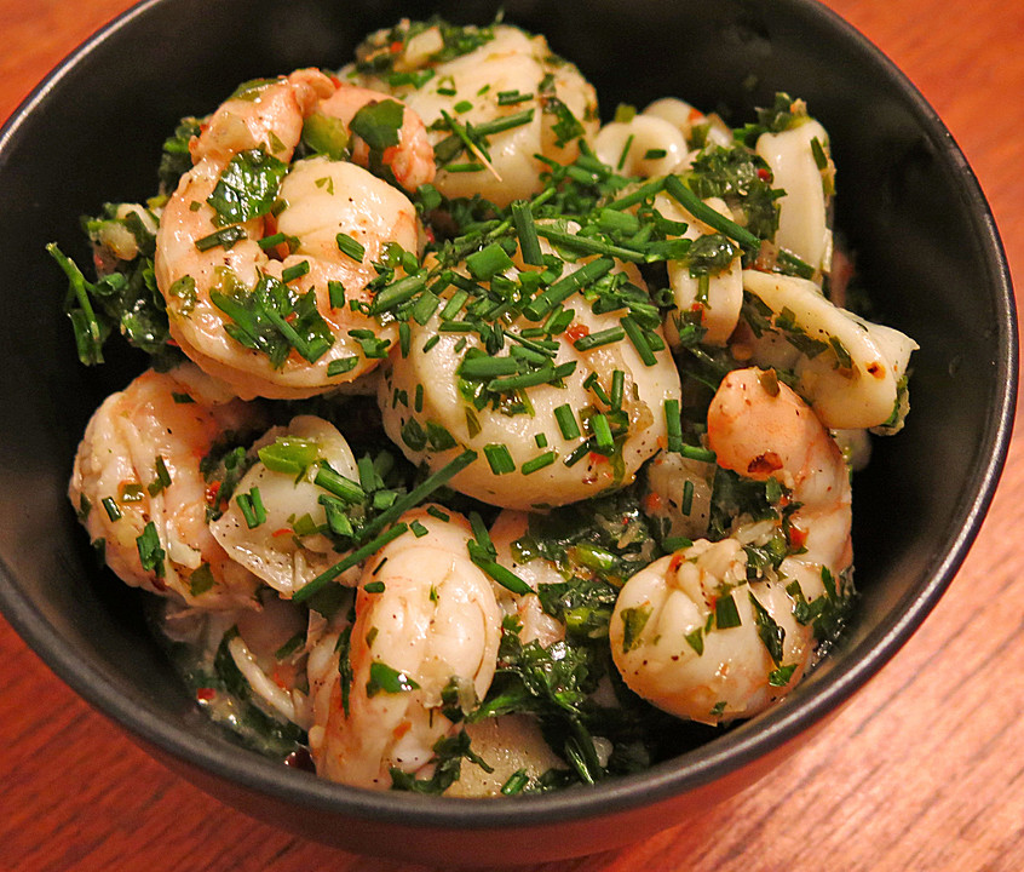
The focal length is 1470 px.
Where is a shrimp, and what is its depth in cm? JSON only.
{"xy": [711, 583], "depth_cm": 19.5}
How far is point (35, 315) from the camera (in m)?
0.229
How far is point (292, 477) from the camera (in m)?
0.208
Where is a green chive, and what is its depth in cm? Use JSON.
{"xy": [349, 562], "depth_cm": 20.5}
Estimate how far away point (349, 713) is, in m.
0.194
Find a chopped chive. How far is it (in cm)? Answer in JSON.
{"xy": [420, 492], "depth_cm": 20.5}
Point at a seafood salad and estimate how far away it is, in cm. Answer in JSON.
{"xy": [479, 412], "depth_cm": 20.4}
